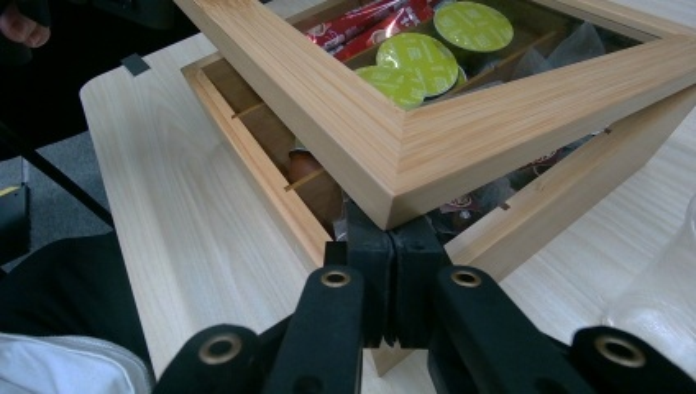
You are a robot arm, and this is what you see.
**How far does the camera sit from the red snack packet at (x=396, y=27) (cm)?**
24.7 cm

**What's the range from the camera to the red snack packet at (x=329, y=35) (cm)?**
24.7 cm

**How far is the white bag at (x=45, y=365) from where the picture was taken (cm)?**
21.8 cm

